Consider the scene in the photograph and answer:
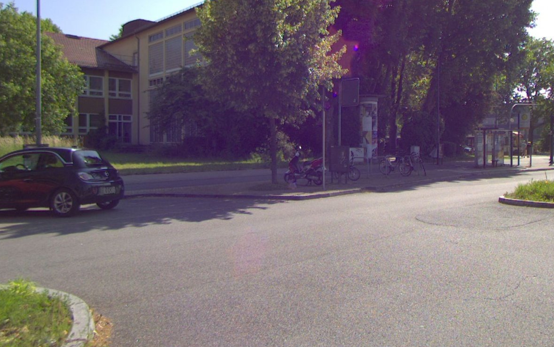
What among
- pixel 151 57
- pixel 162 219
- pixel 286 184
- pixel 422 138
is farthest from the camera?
pixel 151 57

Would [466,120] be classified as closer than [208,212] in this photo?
No

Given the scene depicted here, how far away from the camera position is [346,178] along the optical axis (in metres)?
17.6

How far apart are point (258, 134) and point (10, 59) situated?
14.2m

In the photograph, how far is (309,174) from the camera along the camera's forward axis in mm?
15854

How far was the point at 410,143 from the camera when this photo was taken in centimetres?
3139

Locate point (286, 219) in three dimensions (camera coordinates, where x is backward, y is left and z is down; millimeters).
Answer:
(-8594, -189, 810)

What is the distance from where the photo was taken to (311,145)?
33024 mm

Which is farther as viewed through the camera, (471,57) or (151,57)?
(151,57)

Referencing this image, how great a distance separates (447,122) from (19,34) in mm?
33013

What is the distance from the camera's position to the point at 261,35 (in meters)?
12.8

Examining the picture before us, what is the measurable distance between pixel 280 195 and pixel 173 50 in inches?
1300

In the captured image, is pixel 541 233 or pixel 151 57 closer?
pixel 541 233

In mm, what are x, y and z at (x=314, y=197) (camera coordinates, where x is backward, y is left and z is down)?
(-12204, -1009, 607)

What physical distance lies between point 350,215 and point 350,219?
1.03 feet

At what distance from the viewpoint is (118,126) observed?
5201 cm

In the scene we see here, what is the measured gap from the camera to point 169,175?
61.2 feet

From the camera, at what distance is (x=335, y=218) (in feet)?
28.0

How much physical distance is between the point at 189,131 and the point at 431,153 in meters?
21.0

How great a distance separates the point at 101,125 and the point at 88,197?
129 feet

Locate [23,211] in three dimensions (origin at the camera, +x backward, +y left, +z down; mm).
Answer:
(-10998, 5711, 793)

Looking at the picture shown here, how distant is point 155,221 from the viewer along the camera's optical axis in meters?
8.83

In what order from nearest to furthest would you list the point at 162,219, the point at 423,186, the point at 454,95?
1. the point at 162,219
2. the point at 423,186
3. the point at 454,95
